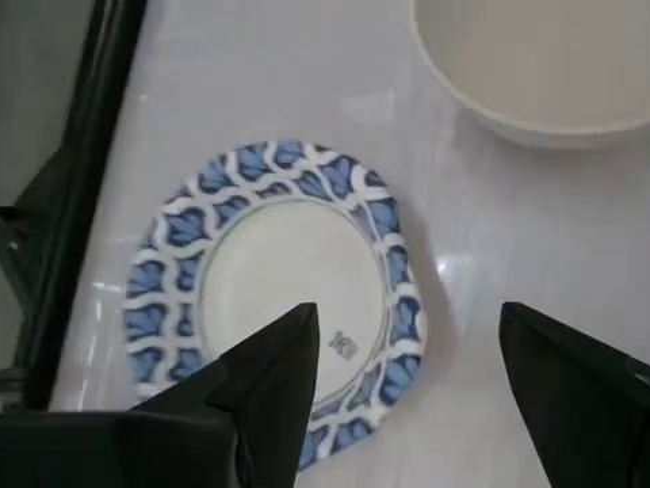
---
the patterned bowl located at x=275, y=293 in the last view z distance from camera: 30.2cm.
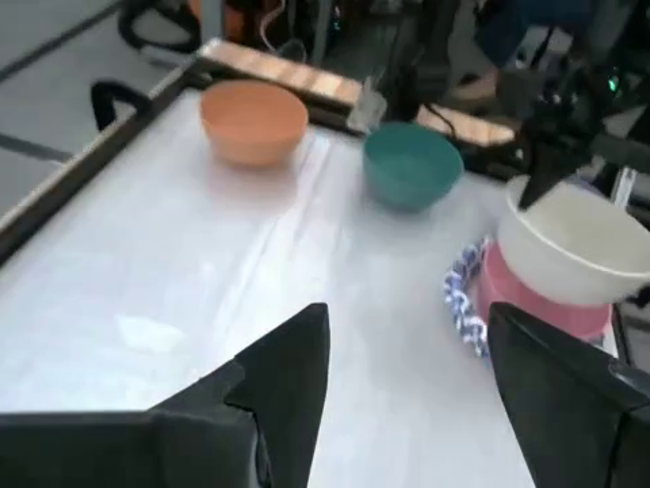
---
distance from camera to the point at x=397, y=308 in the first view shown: 23.2cm.
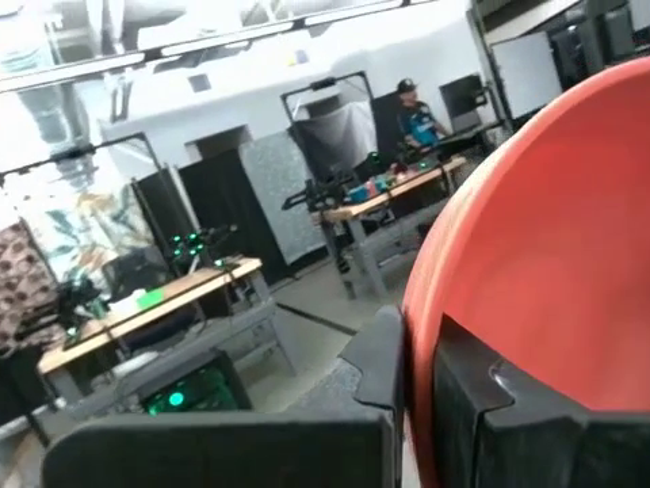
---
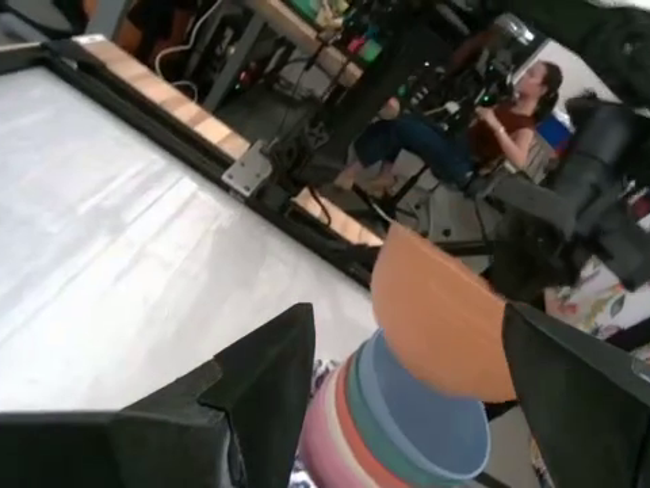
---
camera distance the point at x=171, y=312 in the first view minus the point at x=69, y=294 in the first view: -8.8cm.
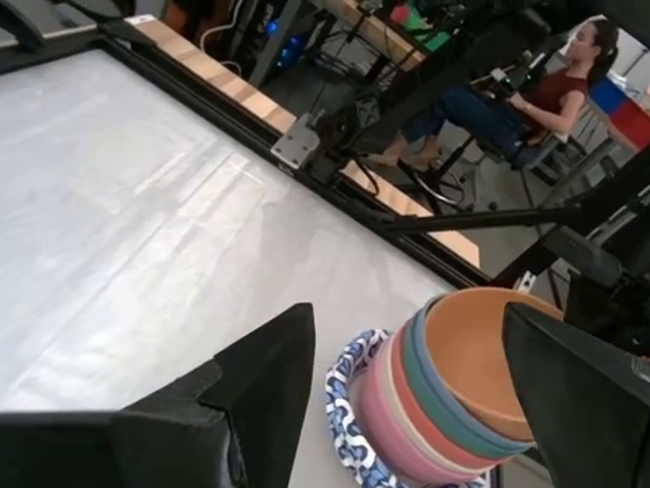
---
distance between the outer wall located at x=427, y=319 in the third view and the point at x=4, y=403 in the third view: 360.4cm.
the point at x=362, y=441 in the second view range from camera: 44.9cm.
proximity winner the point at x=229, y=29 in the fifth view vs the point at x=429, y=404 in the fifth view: The point at x=429, y=404 in the fifth view.
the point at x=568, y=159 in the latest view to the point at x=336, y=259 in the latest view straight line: 352.4cm.
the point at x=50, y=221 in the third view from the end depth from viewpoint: 360.9cm.
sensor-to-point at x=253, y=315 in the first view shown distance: 30.4cm.
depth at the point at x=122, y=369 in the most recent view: 40.7cm.
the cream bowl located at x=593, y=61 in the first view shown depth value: 24.2cm.
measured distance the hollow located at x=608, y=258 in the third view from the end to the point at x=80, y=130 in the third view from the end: 447.1cm.
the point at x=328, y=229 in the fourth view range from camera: 81.9cm.
